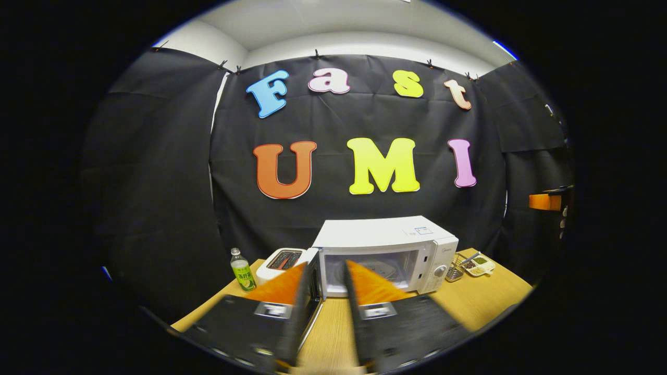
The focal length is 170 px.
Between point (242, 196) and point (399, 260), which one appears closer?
point (399, 260)

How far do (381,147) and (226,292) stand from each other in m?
0.915

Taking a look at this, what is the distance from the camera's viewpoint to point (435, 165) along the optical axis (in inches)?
26.84

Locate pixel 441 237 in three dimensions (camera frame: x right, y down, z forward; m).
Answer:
(0.284, 0.140, 0.351)

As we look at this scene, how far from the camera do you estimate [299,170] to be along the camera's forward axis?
2.330 ft

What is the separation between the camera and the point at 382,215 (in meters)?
0.713

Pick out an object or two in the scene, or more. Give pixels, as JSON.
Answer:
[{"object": "microwave door", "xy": [311, 297]}, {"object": "table", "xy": [489, 300]}]

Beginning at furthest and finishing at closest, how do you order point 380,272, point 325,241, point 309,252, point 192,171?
point 192,171 > point 380,272 > point 325,241 > point 309,252

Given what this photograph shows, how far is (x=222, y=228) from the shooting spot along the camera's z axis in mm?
674

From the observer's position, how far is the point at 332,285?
0.442 meters

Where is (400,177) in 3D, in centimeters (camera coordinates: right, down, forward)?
(30.7, -6.4, 70.2)

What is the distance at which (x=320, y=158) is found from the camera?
0.715m

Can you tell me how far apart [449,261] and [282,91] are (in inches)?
41.81

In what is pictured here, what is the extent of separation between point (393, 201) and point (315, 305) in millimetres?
568

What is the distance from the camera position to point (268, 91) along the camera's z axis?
70.5cm

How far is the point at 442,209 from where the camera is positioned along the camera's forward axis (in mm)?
675

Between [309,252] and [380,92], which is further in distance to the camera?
[380,92]

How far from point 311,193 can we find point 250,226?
13.54 inches
